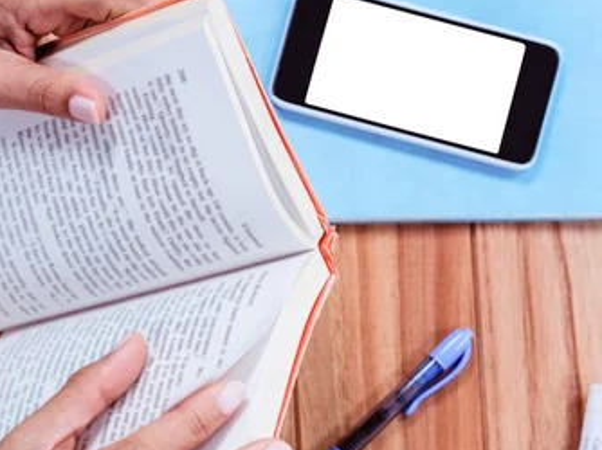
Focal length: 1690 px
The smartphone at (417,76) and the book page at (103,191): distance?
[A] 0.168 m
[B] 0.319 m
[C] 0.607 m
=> A
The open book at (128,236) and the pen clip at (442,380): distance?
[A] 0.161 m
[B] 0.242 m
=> A
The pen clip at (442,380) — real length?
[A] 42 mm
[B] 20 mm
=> A
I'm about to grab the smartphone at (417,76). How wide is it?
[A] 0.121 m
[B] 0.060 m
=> B
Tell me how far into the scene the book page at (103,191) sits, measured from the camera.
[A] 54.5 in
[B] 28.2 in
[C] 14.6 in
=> B
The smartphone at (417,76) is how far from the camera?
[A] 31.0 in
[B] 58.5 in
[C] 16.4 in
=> A
